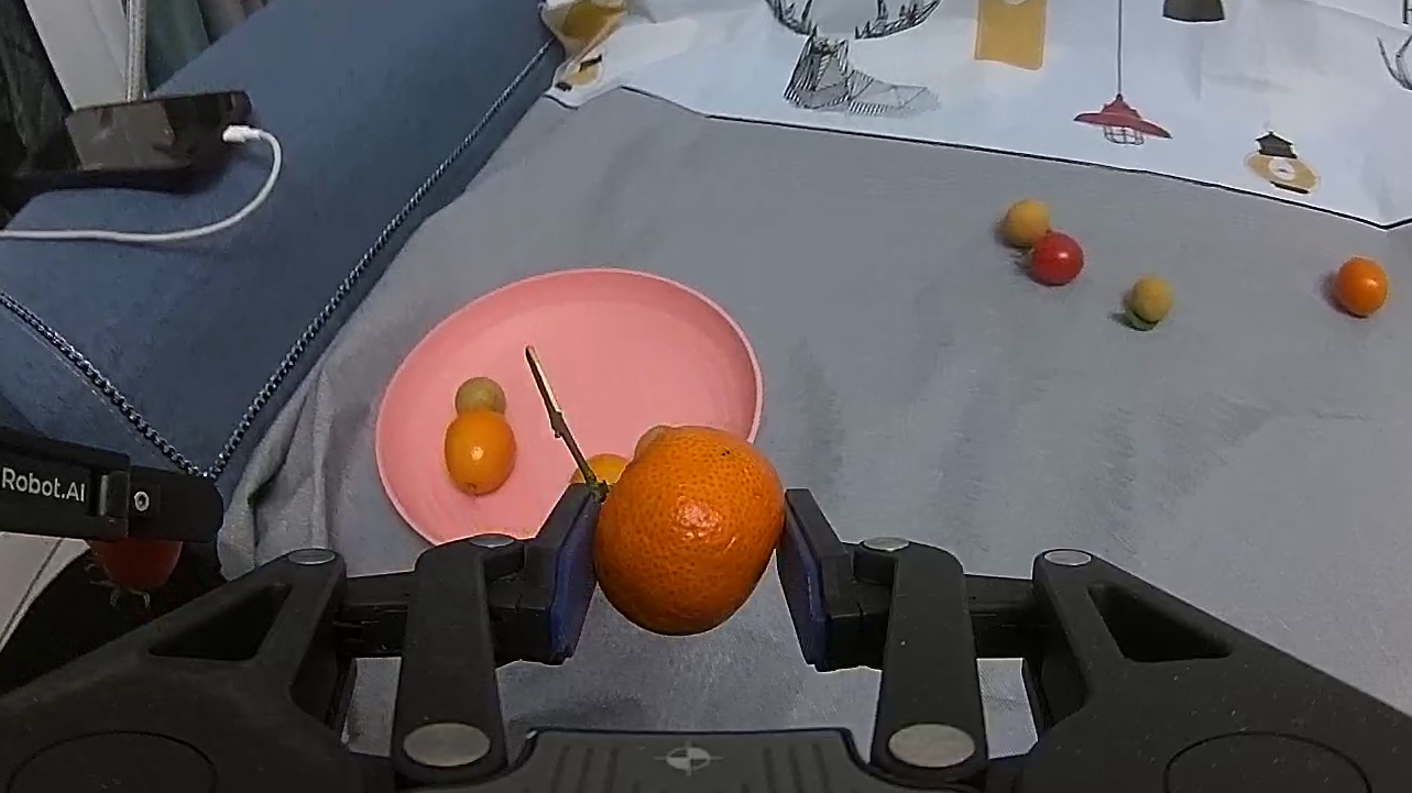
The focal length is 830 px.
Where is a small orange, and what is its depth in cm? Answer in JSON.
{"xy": [481, 442], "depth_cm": 38.7}
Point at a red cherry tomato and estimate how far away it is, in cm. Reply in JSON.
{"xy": [1057, 259], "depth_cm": 45.7}
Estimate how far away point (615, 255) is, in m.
0.530
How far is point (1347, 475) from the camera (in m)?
0.328
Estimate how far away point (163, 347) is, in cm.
34.6
